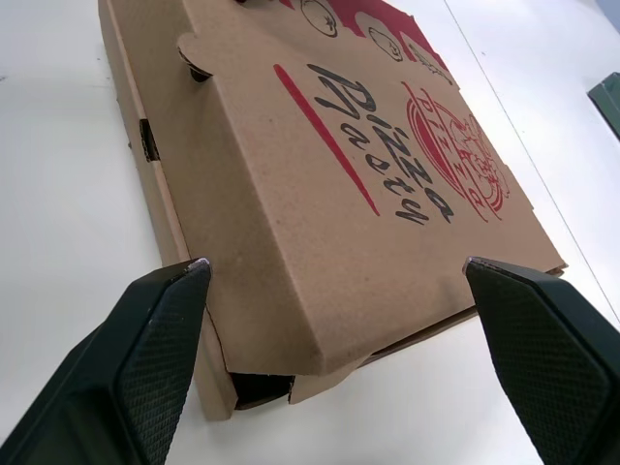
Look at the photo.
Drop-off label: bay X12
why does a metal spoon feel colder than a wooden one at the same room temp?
Metal conducts heat away from your hand faster than wood does.
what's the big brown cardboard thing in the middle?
It's a pizza box.
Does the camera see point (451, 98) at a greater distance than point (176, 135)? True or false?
true
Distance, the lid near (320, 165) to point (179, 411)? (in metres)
0.070
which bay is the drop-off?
The drop-off is bay X12.
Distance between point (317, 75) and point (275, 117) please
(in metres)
0.039
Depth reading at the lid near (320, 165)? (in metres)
0.108
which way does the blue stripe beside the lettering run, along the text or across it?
The stripe beside the lettering is red, not blue, and it runs along the text.
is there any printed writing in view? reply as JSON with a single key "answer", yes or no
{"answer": "yes"}
